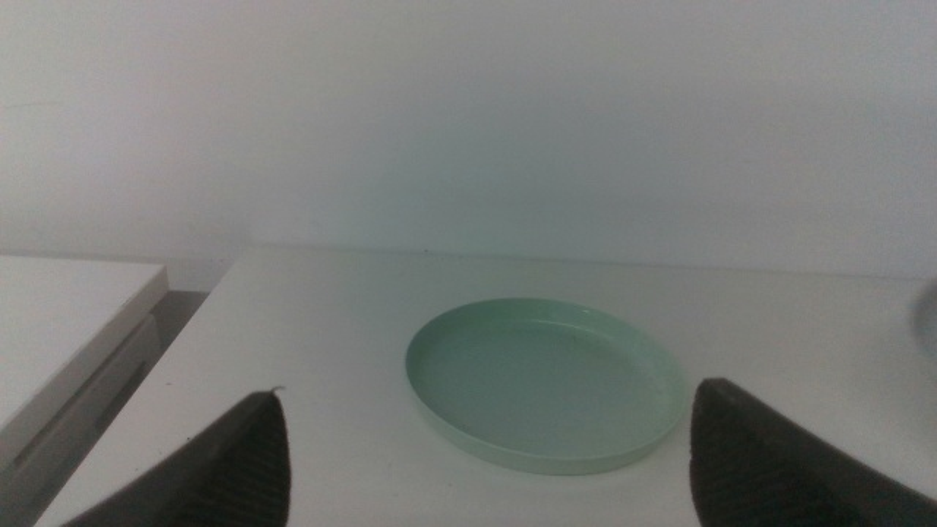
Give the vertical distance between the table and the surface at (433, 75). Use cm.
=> It's 17.4 centimeters up.
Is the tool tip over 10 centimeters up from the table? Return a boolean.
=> True
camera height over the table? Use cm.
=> It's 27.2 centimeters up.
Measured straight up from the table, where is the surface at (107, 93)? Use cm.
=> It's 14.3 centimeters up.
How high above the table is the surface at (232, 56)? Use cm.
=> It's 18.0 centimeters up.
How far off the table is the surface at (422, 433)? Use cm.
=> Its height is 0.0 centimeters.
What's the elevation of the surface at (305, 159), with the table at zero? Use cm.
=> Its height is 9.1 centimeters.
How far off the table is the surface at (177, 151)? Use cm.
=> Its height is 9.2 centimeters.
